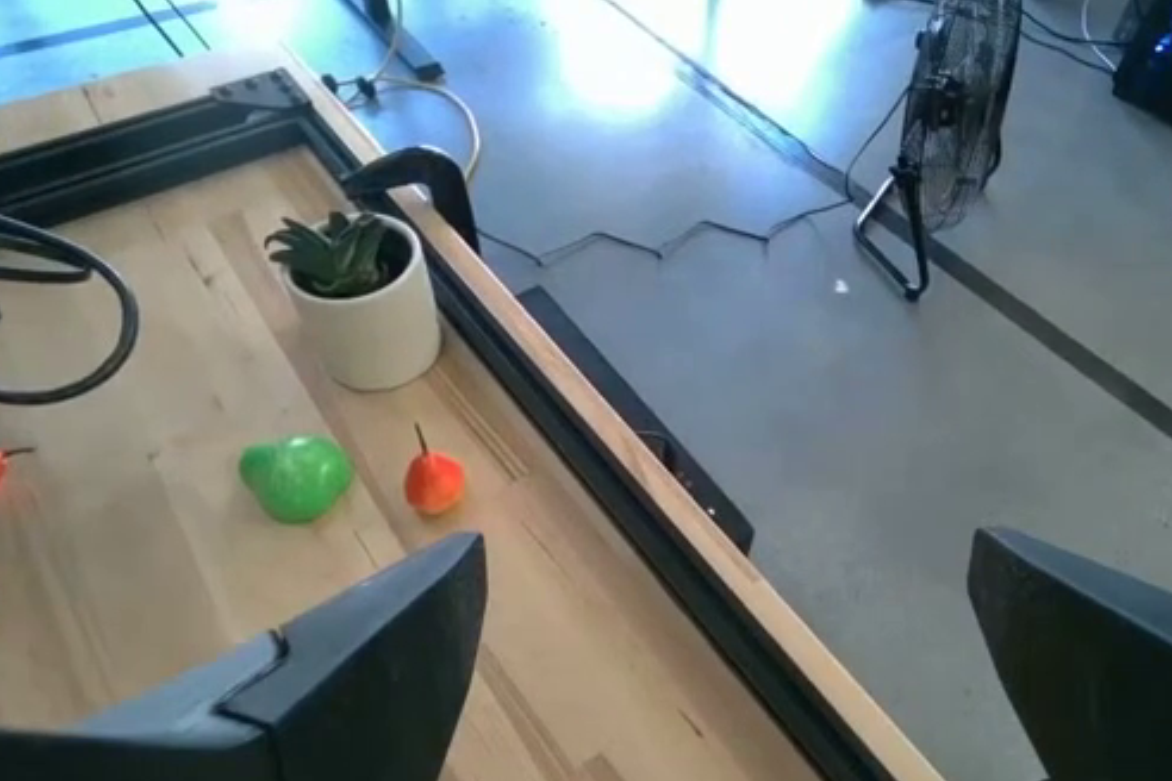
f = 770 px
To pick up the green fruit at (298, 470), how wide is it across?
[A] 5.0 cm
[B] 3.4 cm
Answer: [A]
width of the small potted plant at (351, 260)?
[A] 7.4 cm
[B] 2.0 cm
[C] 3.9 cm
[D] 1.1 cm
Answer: [A]
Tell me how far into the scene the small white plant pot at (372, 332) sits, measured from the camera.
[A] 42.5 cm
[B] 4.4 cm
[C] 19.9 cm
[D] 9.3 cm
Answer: [A]
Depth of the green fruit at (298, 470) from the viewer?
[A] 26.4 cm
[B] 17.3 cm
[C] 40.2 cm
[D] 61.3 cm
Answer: [C]
